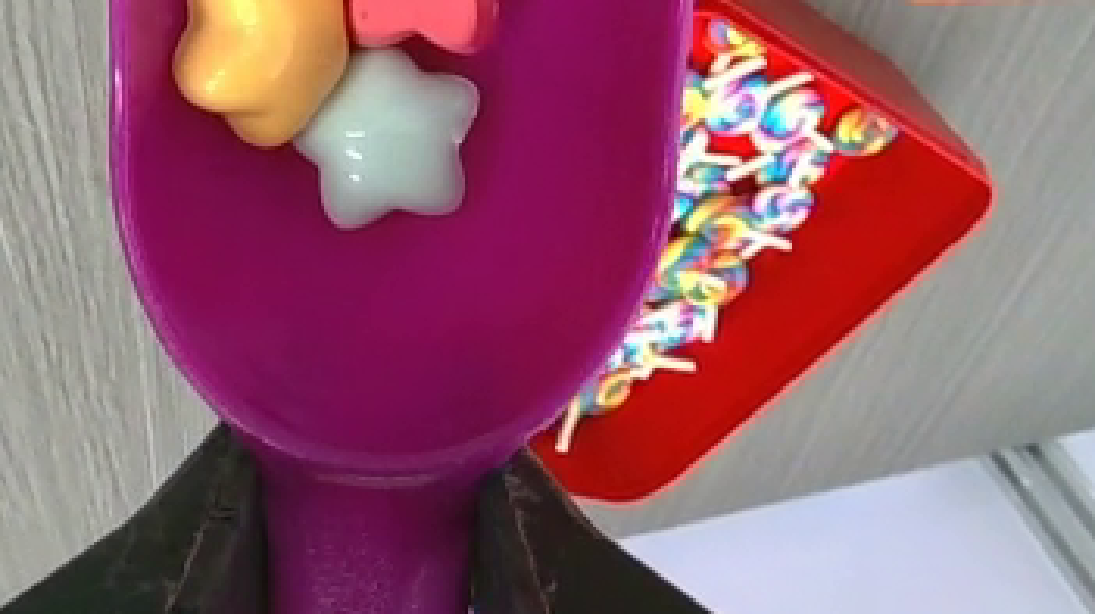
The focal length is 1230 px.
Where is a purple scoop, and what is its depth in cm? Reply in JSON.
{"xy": [382, 356], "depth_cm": 12.5}
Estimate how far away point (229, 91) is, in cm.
12.0
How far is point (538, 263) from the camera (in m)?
0.126
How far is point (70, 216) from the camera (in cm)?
36.6
